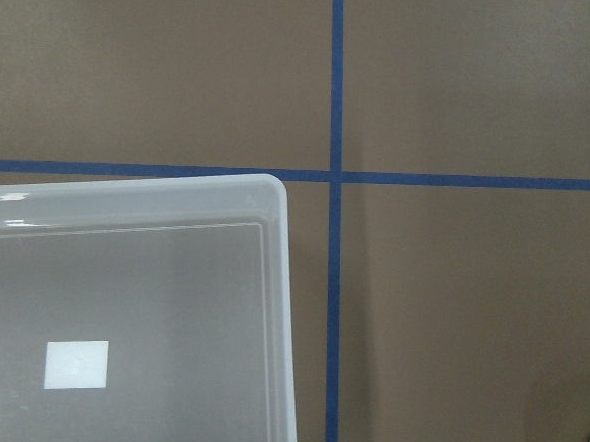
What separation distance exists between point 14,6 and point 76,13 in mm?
42

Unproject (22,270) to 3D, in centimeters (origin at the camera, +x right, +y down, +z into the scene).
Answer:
(-18.7, 3.4, 32.4)

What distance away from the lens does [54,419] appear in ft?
1.06

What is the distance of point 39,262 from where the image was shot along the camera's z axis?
1.068 feet

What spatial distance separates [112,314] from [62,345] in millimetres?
39

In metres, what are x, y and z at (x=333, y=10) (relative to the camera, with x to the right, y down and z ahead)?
(0.028, -0.155, 0.344)

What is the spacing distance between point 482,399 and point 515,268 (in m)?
0.10

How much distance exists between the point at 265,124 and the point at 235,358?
169mm

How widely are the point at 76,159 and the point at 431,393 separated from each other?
0.30 metres

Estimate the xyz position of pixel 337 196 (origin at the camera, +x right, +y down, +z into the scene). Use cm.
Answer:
(3.1, -1.8, 34.0)

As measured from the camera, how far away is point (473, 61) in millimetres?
347

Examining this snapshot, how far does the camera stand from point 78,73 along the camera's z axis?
12.91 inches

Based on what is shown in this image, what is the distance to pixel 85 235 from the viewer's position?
0.33 m

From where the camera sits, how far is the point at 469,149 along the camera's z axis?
0.34m

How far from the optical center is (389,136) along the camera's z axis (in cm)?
34.3

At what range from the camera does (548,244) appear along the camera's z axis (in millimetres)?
347

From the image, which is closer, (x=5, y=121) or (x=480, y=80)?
(x=5, y=121)

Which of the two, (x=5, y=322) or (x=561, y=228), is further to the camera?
(x=561, y=228)

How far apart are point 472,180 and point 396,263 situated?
0.09 meters

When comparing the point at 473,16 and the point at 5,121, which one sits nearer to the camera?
the point at 5,121

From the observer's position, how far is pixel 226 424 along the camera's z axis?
333 millimetres
